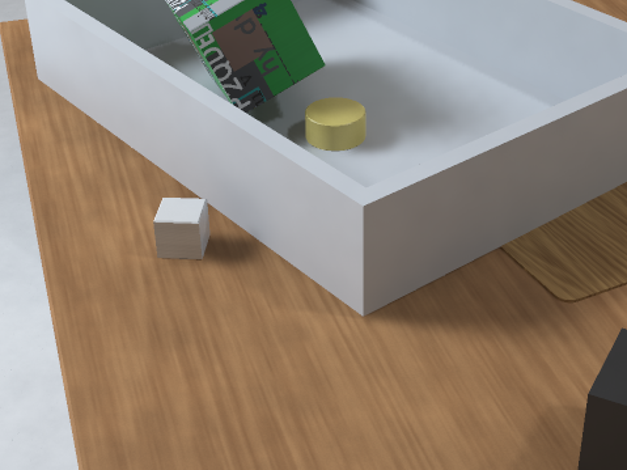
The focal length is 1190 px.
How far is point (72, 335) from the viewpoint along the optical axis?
2.231ft

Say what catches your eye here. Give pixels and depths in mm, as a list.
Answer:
- box (245, 32): 818 mm
- cylinder (335, 123): 828 mm

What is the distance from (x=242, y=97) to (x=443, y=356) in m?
0.271

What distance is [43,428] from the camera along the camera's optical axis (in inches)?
71.89

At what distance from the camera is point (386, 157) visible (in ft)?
2.720

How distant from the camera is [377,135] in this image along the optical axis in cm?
85.6

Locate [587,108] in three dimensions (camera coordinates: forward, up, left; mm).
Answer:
(734, 79, -170)

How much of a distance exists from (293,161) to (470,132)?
0.215 m

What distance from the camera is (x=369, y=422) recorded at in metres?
0.613

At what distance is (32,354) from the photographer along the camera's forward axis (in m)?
1.976

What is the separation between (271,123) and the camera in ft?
2.868

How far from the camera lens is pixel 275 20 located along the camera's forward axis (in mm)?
820

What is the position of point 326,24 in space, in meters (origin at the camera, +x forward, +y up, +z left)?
(1.021, 0.180, -0.011)
